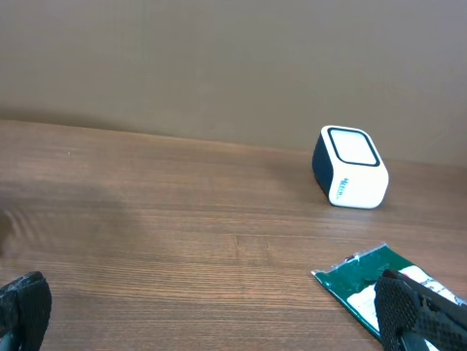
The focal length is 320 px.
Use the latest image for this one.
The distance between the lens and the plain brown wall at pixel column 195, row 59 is 21.7 inches.
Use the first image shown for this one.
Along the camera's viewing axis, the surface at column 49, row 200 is 15.0 inches out.
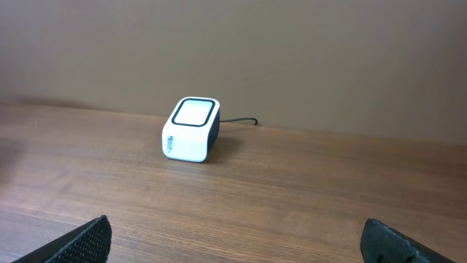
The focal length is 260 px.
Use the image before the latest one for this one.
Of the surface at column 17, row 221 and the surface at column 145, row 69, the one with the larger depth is the surface at column 145, row 69.
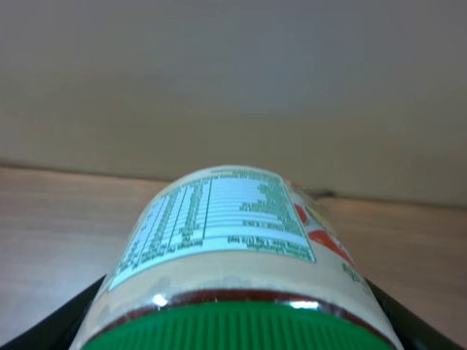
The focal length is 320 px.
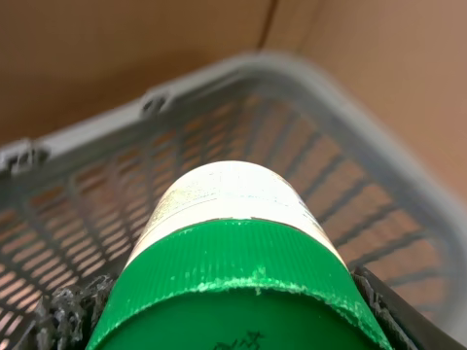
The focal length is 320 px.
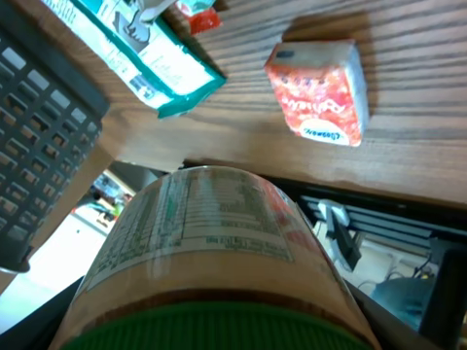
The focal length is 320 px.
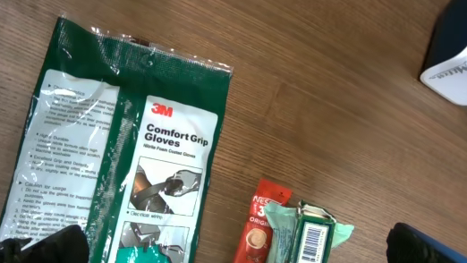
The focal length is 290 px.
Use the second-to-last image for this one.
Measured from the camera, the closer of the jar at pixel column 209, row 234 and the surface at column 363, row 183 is the jar at pixel column 209, row 234.
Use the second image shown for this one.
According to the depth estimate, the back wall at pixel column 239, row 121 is 25.7 inches from the camera.
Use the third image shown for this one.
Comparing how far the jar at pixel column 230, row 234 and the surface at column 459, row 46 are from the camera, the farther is the surface at column 459, row 46.
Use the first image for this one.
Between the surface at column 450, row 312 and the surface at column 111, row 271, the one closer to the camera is the surface at column 450, row 312.
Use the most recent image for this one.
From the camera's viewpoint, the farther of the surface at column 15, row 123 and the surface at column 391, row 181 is the surface at column 391, row 181.
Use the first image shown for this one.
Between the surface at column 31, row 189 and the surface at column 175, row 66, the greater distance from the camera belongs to the surface at column 175, row 66.
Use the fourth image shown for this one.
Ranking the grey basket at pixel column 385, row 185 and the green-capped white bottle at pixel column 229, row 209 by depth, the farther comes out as the grey basket.
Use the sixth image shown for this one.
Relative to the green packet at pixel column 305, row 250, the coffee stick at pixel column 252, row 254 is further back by 1.9 inches.
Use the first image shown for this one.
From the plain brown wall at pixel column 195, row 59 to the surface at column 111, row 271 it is 15.4 inches.
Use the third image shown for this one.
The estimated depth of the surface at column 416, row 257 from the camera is 14.5 inches.
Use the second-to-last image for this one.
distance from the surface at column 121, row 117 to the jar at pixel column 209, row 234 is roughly 19.8 inches
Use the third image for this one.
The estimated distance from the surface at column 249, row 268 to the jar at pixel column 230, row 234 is 0.4 inches.
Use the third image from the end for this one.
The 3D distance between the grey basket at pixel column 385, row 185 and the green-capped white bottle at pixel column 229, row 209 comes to 10.8 inches.
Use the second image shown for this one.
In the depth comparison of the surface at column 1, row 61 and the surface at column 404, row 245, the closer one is the surface at column 404, row 245.
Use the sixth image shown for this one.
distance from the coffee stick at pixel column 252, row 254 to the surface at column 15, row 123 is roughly 8.1 inches
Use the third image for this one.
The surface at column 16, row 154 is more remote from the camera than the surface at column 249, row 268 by 17.0 inches.
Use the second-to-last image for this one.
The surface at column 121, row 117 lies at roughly 20.6 inches from the camera.
